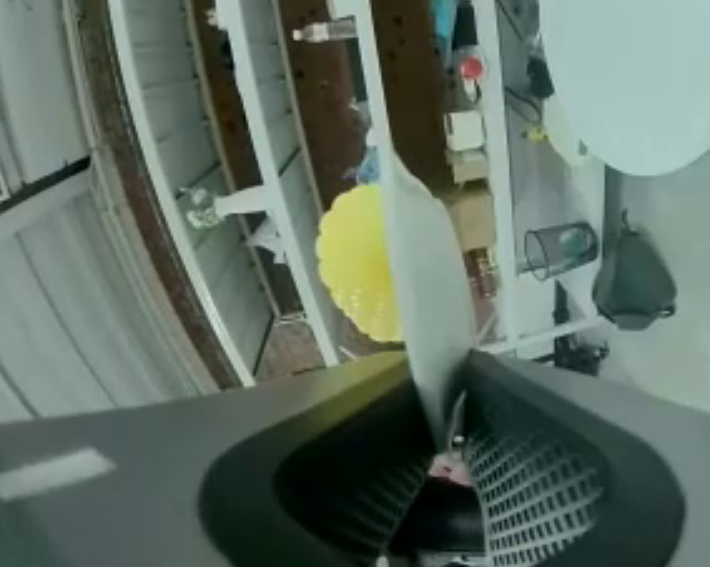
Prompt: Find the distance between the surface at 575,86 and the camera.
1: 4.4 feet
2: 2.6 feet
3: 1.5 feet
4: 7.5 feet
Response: 3

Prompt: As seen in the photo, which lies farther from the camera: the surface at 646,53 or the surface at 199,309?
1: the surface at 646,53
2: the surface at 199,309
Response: 2

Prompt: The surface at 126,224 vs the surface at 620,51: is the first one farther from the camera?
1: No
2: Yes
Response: 2

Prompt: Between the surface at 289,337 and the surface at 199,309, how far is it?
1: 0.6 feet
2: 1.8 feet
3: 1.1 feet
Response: 2

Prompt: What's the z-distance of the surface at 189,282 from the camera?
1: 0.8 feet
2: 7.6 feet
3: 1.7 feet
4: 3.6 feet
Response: 2

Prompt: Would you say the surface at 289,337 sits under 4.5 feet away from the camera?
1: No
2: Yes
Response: 1

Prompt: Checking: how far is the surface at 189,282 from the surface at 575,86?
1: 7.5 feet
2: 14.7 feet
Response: 1

